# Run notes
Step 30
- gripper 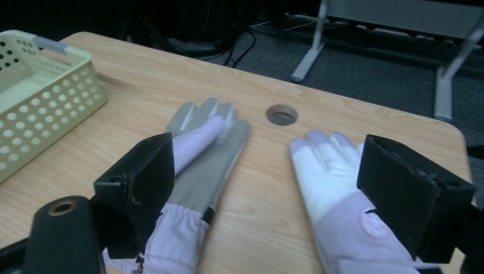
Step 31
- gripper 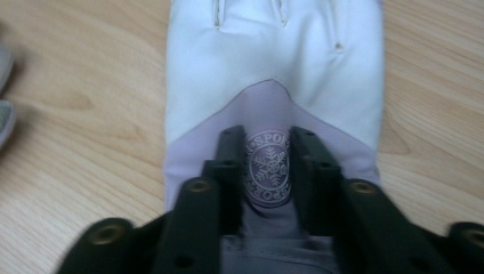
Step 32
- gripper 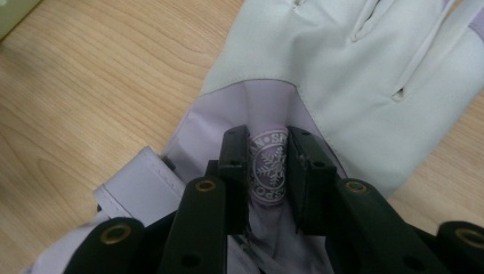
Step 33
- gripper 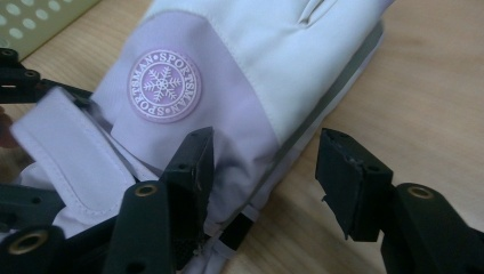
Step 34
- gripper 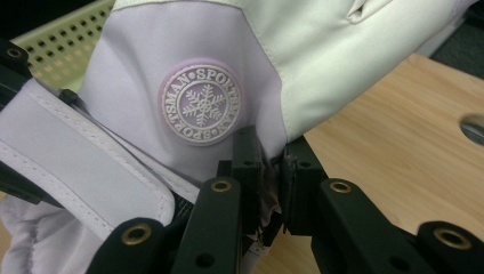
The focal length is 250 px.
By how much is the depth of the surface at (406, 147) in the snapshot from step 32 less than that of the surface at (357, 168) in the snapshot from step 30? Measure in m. 0.131
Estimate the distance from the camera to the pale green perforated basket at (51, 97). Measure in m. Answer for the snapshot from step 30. 0.327
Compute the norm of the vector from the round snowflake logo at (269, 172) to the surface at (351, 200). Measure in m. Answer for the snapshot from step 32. 0.039
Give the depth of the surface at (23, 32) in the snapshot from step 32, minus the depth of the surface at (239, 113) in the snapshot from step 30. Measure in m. -0.190
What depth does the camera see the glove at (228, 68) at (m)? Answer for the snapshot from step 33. 0.095
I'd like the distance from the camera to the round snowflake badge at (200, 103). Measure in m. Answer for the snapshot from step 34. 0.095
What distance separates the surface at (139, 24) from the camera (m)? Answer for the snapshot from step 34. 0.089
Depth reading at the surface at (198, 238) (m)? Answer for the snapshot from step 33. 0.076
